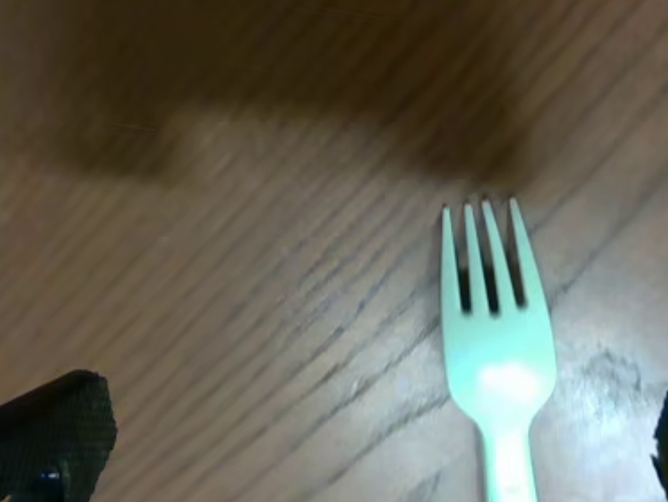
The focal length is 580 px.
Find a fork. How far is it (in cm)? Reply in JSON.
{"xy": [498, 332], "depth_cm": 13.2}
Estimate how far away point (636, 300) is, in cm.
13.9
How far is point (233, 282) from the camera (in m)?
0.143
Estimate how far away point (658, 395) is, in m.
0.145
